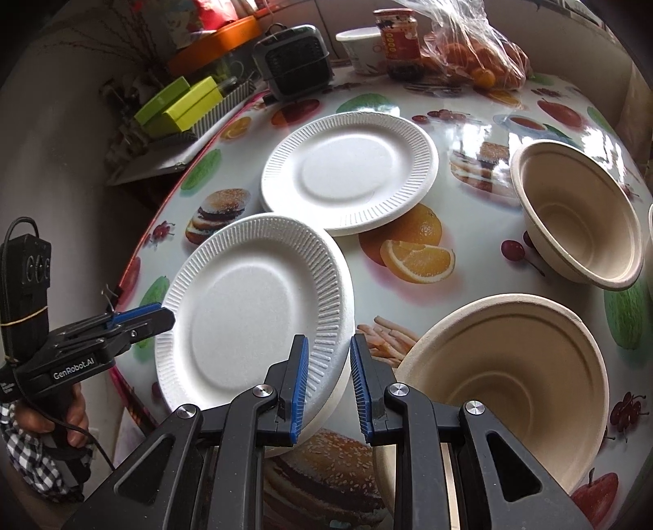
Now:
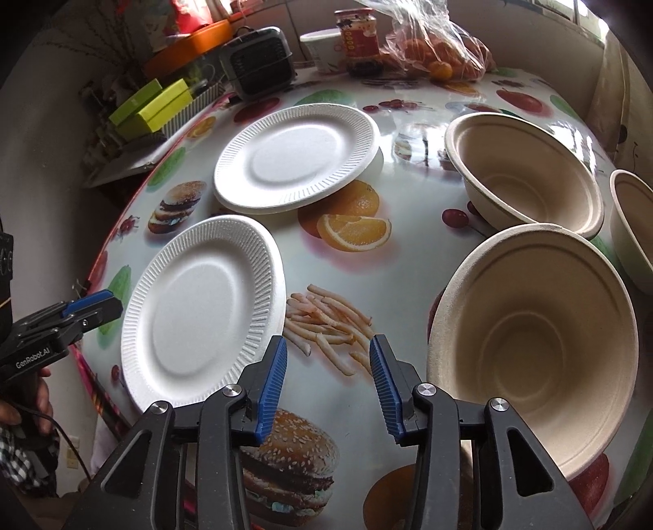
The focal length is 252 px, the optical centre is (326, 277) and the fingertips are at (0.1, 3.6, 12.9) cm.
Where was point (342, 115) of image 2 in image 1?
[394, 127]
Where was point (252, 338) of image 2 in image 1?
[318, 356]
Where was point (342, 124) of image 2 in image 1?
[395, 137]
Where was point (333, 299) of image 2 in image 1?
[400, 333]
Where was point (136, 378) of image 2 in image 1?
[175, 389]
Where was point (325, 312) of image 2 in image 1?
[392, 346]
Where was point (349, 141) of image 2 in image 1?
[406, 158]
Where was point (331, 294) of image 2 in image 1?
[398, 327]
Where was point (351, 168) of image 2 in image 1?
[413, 191]
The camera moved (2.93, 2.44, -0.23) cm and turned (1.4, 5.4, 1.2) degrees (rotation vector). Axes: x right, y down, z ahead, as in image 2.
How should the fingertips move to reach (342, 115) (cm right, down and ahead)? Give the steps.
Match in image 1: (394, 127)
Lens distortion: too large to triangulate
Depth: about 23.7 cm
Right of the camera: about 1.8 cm
Down from the camera: about -17.9 cm
From the fingertips = (right, down, depth) - fingertips = (1.8, -17.9, 23.7) - (0.1, 3.6, 12.9) = (1.7, -21.5, 10.8) cm
Would the fingertips close on that exact spot? no
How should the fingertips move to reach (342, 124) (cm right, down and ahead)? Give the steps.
Match in image 1: (395, 137)
Lens distortion: too large to triangulate
Depth: about 23.5 cm
Right of the camera: about 1.8 cm
Down from the camera: about -16.4 cm
From the fingertips = (right, down, depth) - fingertips = (1.8, -16.4, 23.5) - (0.1, 3.6, 12.9) = (1.7, -20.0, 10.6) cm
Would the fingertips close on that exact spot? no
